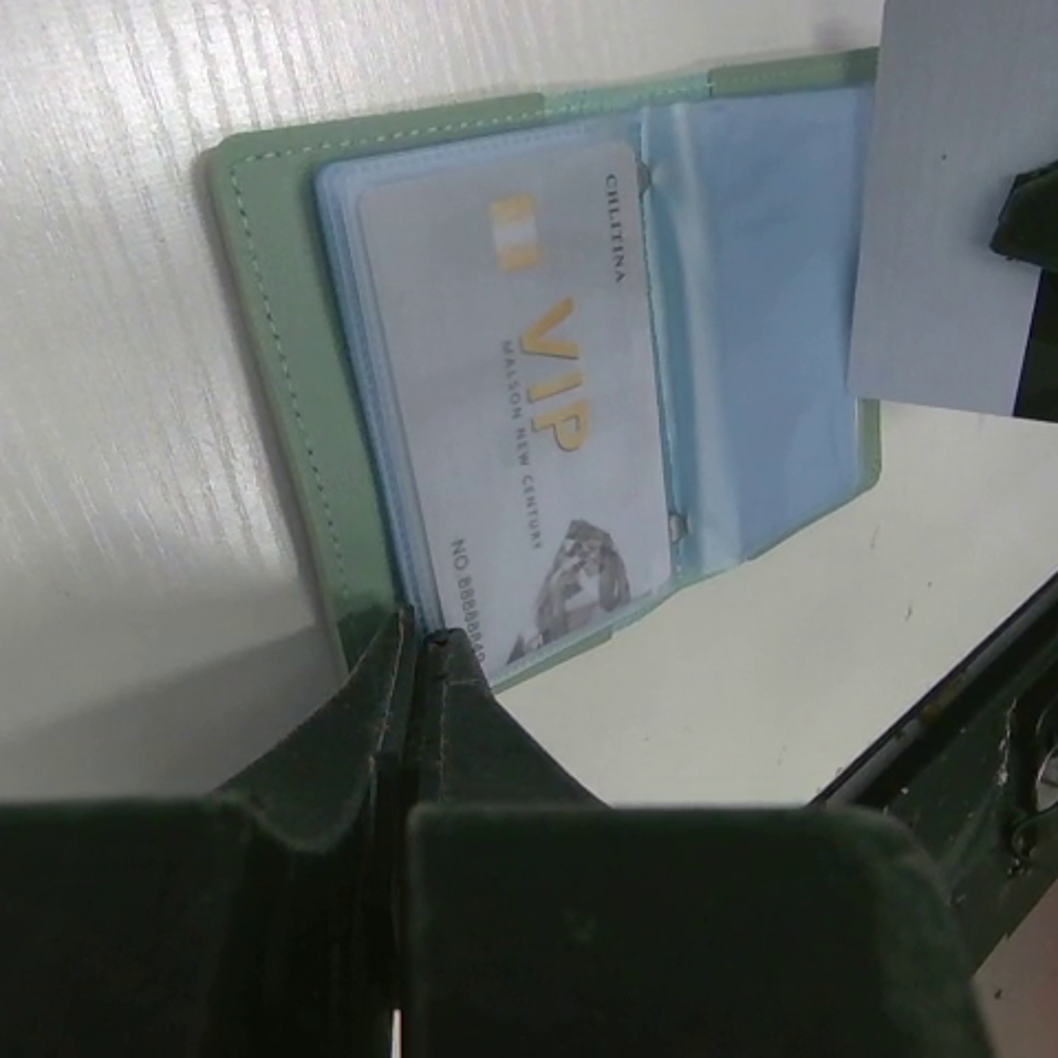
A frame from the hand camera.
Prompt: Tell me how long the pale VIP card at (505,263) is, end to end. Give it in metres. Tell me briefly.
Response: Approximately 0.087 m.

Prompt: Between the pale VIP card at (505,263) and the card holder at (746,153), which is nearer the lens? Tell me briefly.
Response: Going with the pale VIP card.

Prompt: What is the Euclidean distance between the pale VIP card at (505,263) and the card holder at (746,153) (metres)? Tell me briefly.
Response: Estimated: 0.060 m.

